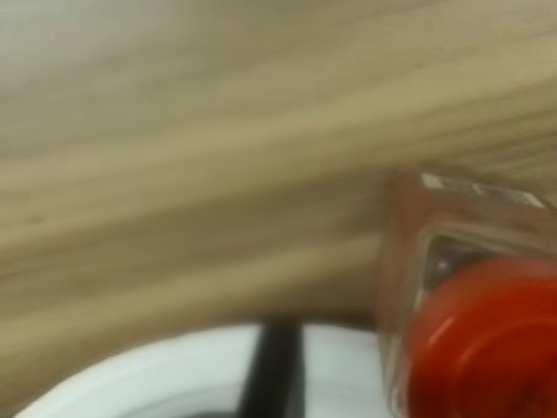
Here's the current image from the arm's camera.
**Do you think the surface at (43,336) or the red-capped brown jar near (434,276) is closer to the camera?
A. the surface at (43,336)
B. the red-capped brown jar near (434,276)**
B. the red-capped brown jar near (434,276)

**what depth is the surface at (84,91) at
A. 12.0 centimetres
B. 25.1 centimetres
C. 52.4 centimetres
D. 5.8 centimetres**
B. 25.1 centimetres

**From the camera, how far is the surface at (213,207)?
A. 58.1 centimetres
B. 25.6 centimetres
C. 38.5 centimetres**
B. 25.6 centimetres

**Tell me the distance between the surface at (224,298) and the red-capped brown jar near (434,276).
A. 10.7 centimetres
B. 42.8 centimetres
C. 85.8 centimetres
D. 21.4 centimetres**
A. 10.7 centimetres

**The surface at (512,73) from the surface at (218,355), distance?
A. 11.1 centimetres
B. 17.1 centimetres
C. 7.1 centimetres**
A. 11.1 centimetres

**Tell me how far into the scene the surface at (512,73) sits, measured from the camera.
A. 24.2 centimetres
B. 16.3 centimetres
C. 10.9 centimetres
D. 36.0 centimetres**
A. 24.2 centimetres

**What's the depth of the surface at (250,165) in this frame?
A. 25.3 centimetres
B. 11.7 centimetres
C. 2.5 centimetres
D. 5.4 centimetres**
A. 25.3 centimetres

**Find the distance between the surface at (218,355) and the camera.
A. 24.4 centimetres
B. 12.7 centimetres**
A. 24.4 centimetres

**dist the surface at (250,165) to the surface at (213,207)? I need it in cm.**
1.6 centimetres

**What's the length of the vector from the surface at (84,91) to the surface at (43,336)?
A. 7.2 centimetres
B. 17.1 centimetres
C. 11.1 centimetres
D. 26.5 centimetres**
A. 7.2 centimetres

